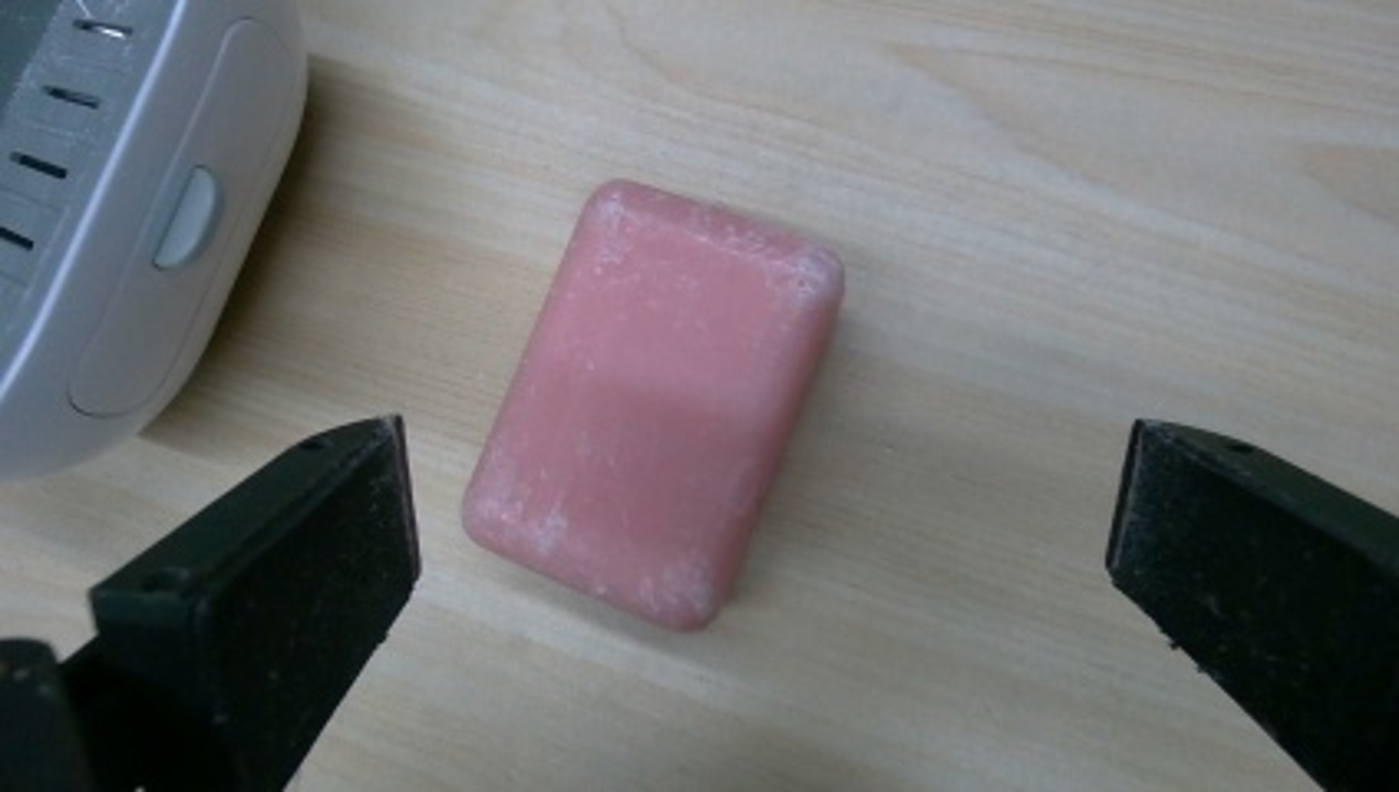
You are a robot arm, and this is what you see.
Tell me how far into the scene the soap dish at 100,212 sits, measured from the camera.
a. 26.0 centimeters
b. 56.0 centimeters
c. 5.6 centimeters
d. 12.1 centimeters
d. 12.1 centimeters

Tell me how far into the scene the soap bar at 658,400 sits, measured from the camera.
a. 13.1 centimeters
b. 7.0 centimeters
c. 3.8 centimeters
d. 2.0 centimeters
a. 13.1 centimeters

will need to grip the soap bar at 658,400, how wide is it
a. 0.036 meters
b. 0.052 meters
b. 0.052 meters

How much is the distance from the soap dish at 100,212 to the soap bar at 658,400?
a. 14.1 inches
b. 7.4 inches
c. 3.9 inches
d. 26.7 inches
c. 3.9 inches

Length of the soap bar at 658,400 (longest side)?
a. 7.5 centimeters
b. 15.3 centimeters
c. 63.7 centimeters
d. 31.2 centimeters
a. 7.5 centimeters

